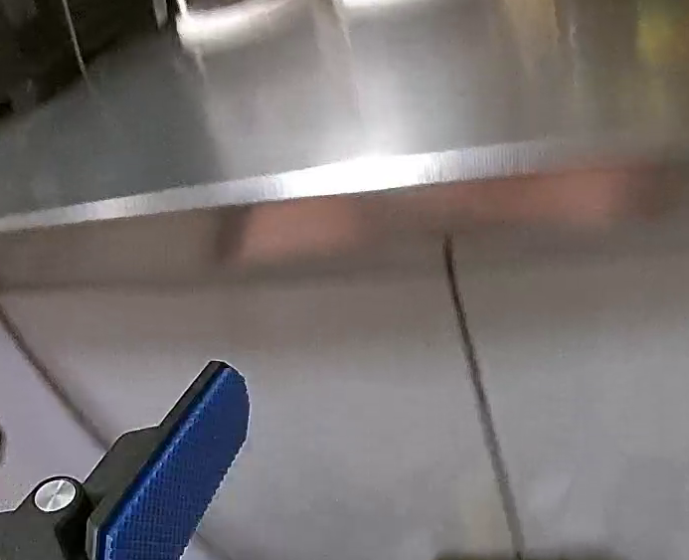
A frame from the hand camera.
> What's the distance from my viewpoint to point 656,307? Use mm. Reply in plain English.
That's 296 millimetres.
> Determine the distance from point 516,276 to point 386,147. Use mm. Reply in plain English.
~95 millimetres
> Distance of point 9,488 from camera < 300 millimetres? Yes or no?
No
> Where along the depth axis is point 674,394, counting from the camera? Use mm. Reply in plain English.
About 339 millimetres.
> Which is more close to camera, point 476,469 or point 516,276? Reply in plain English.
The closer one is point 516,276.
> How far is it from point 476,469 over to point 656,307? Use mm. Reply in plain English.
Straight line: 204 millimetres.
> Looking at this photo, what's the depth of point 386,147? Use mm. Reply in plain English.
Somewhere near 273 millimetres.
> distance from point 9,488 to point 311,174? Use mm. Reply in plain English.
About 394 millimetres, straight-line.
